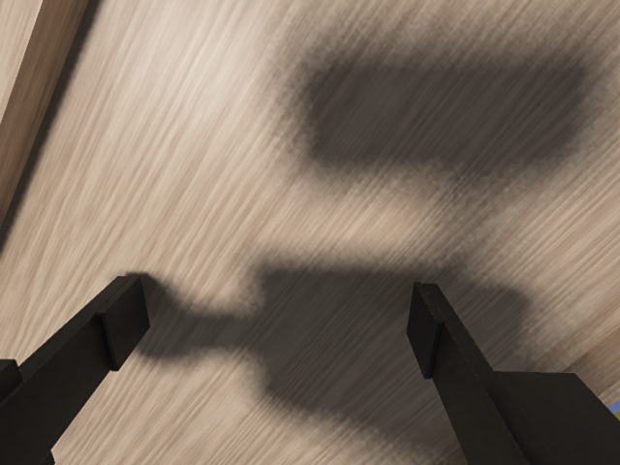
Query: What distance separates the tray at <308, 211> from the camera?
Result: 99 mm
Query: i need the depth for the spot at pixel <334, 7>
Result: 79 mm
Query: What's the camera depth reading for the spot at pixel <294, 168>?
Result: 94 mm
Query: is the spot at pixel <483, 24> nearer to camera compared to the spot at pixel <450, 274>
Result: yes
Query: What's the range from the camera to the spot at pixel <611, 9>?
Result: 81 mm
